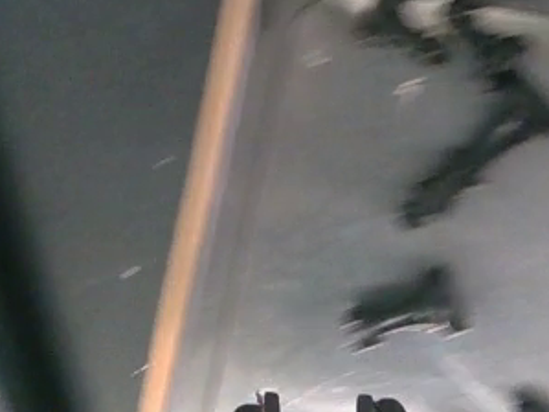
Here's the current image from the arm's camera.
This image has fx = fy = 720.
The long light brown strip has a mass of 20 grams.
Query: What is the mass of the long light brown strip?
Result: The long light brown strip has a mass of 20 grams.
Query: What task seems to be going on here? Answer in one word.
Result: Unclear
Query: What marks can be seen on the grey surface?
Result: It has scattered short, pale streaks on it.
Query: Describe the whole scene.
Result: A blurry view looks onto a grey surface crossed by a long, light brown strip. Several dark, irregular shapes lie on the right side, some with pale edges. Small dark tips show at the bottom edge of the picture.
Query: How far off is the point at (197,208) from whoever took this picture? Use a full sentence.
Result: The estimated depth of the point at (197,208) from the camera is 5.6 in.
